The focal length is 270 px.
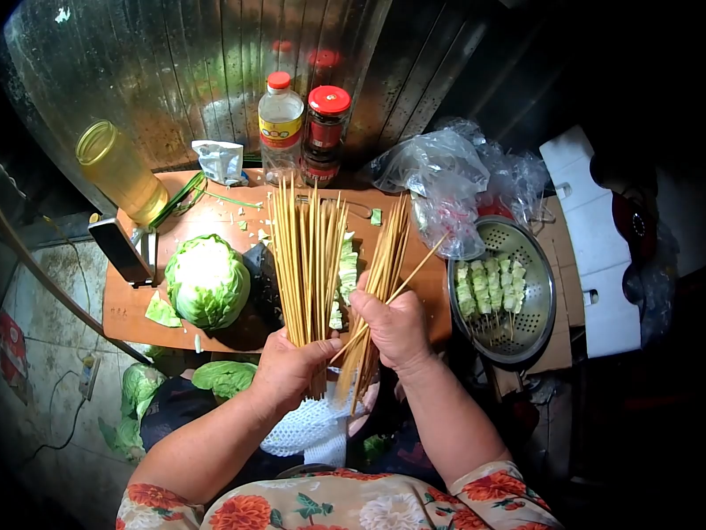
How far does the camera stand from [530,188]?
634 mm

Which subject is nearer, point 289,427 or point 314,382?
point 314,382

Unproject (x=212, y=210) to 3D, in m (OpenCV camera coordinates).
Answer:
(-0.298, -0.113, 0.515)

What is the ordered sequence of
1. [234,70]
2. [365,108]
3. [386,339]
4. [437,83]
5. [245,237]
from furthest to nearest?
[245,237] → [365,108] → [437,83] → [234,70] → [386,339]

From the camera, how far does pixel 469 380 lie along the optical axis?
2.510 feet

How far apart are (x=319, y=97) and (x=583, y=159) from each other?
0.649m

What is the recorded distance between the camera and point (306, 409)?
0.514 metres

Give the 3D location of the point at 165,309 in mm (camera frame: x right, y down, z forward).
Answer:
(-375, 92, 445)

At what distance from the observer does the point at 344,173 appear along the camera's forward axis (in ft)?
1.904

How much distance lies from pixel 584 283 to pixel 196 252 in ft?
2.716

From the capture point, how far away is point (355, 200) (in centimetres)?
58.3

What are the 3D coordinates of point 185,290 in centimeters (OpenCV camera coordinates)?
(-24.3, 3.9, 34.1)

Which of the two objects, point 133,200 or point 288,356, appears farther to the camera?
point 133,200

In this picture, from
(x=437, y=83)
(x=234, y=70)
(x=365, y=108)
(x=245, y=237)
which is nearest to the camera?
(x=234, y=70)

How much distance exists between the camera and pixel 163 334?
0.433 meters

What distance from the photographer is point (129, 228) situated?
47.0cm

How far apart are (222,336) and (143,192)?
332mm

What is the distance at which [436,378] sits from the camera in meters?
0.268

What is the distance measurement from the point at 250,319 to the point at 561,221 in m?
0.869

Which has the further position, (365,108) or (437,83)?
(365,108)

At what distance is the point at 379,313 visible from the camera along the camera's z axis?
0.270 meters

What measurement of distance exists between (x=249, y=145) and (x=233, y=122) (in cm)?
8.9

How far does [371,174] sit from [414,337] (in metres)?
0.417
